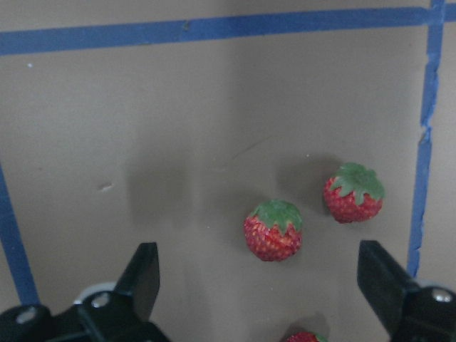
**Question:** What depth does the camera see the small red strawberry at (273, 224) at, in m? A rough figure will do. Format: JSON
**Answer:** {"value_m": 0.17}

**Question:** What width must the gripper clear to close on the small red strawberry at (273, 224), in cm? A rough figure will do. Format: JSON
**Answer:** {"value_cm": 3}

